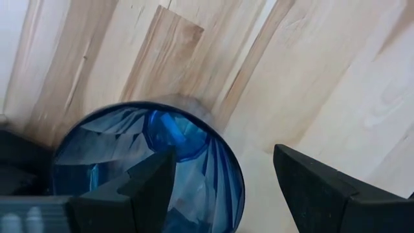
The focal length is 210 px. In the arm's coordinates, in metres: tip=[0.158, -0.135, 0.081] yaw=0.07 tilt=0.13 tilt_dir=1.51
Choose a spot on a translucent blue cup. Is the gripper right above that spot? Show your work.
Translucent blue cup: at (187, 136)
Going straight down, the gripper lands at: (217, 115)
Gap right in the image ≈ -0.029 m
Gap up in the image ≈ -0.019 m
Image right, in the arm's axes = (cos(yaw), sin(yaw)) = (cos(0.07), sin(0.07)) = (0.998, 0.070)
Image up, in the arm's axes = (-sin(yaw), cos(yaw)) = (-0.070, 0.998)
Move = gap right × image right + gap up × image up = -0.029 × (0.998, 0.070) + (-0.019) × (-0.070, 0.998) = (-0.028, -0.021) m
Goal = tip + move = (0.158, -0.135) + (-0.028, -0.021) = (0.130, -0.156) m
Distance to move = √((-0.028)² + (-0.021)²) = 0.035 m
Lined up (within 0.02 m)? 0.035 ≥ 0.02, so no
